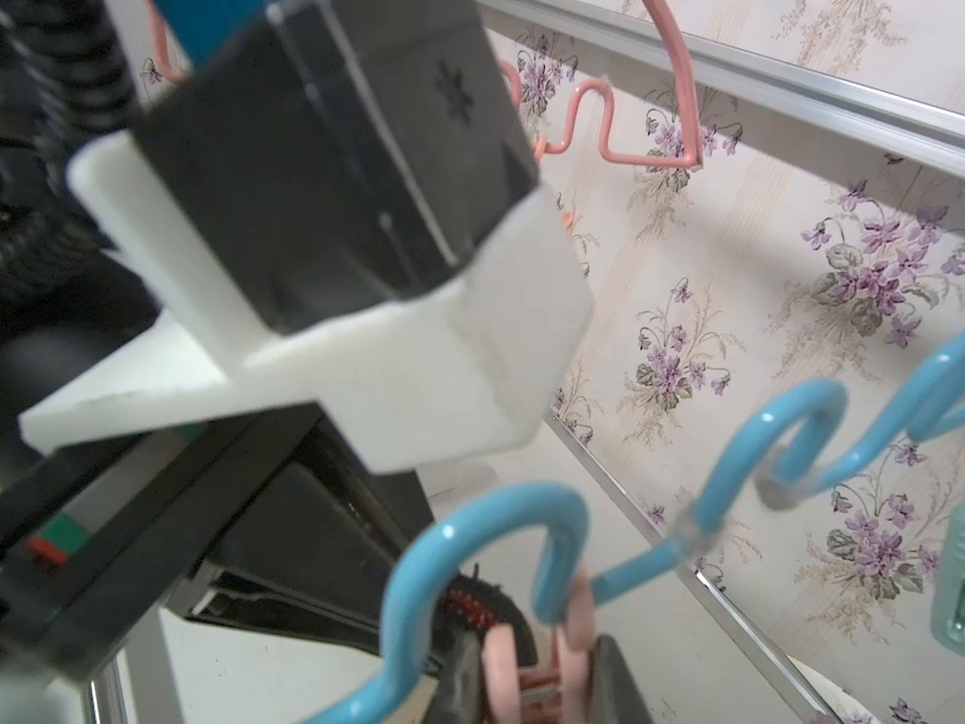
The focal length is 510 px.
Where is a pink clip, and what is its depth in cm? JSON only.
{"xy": [536, 696], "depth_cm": 8.7}
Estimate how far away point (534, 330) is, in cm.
6.5
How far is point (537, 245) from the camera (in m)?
0.07
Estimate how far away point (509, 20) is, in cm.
67.3
